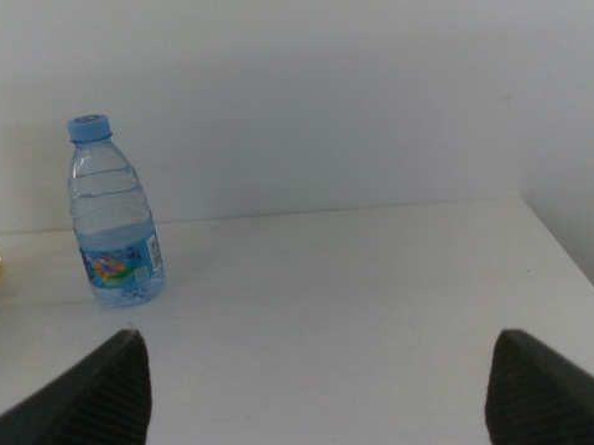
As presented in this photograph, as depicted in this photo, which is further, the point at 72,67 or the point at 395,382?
the point at 72,67

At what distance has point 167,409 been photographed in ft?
1.233

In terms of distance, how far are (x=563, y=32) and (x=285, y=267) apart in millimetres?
364

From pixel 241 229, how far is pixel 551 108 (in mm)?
358

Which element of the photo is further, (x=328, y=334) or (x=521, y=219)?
(x=521, y=219)

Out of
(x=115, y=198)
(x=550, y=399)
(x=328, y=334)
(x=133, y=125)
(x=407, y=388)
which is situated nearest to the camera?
(x=550, y=399)

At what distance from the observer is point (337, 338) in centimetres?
43.5

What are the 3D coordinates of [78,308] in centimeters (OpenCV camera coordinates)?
(-20.0, 7.9, 50.7)

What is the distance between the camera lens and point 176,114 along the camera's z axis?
60.9 centimetres

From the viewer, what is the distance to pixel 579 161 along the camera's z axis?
63.0 centimetres

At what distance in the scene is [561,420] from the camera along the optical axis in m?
0.091

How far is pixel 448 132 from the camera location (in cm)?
61.7

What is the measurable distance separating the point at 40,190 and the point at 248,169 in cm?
24.7

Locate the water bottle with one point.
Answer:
[115,211]

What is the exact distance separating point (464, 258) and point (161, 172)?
1.129 feet

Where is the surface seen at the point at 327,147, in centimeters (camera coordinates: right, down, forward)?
(3.4, -8.4, 62.5)

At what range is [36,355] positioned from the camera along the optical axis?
17.54 inches

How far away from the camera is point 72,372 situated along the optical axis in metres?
0.094
